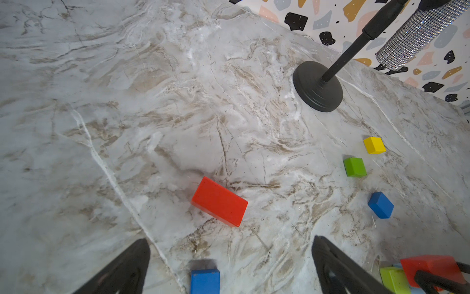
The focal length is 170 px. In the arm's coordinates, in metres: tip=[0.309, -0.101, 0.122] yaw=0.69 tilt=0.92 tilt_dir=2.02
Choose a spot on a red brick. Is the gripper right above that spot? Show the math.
Red brick: at (219, 202)
Where the gripper would land: (201, 242)
Gap right in the image ≈ 0.014 m
Gap up in the image ≈ 0.038 m
Image right, in the arm's axes = (cos(yaw), sin(yaw)) = (cos(0.69), sin(0.69)) = (0.771, 0.637)
Image up, in the arm's axes = (-sin(yaw), cos(yaw)) = (-0.637, 0.771)
Move = gap right × image right + gap up × image up = 0.014 × (0.771, 0.637) + 0.038 × (-0.637, 0.771) = (-0.013, 0.038) m
Goal = tip + move = (0.309, -0.101) + (-0.013, 0.038) = (0.296, -0.063) m
Length of the move = √((-0.013)² + 0.038²) = 0.040 m
Lined up (within 0.02 m)? 0.040 ≥ 0.02, so no
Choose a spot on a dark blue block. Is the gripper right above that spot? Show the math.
Dark blue block: at (205, 281)
Where the gripper would land: (201, 242)
Gap right in the image ≈ 0.005 m
Gap up in the image ≈ -0.034 m
Image right, in the arm's axes = (cos(yaw), sin(yaw)) = (cos(0.69), sin(0.69)) = (0.771, 0.637)
Image up, in the arm's axes = (-sin(yaw), cos(yaw)) = (-0.637, 0.771)
Move = gap right × image right + gap up × image up = 0.005 × (0.771, 0.637) + (-0.034) × (-0.637, 0.771) = (0.026, -0.023) m
Goal = tip + move = (0.309, -0.101) + (0.026, -0.023) = (0.335, -0.124) m
Length of the move = √(0.026² + (-0.023)²) = 0.035 m
Lined up (within 0.02 m)? 0.035 ≥ 0.02, so no
